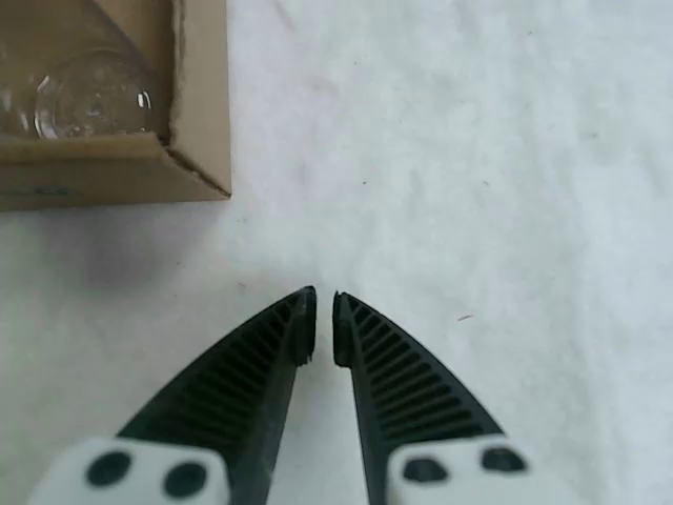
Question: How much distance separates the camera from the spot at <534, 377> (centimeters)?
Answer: 17.5

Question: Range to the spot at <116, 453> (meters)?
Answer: 0.075

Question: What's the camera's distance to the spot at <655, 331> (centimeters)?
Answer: 17.8

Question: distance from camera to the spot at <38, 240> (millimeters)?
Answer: 179

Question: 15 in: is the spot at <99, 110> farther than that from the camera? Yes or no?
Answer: no

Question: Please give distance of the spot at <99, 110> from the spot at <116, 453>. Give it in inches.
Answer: 5.1

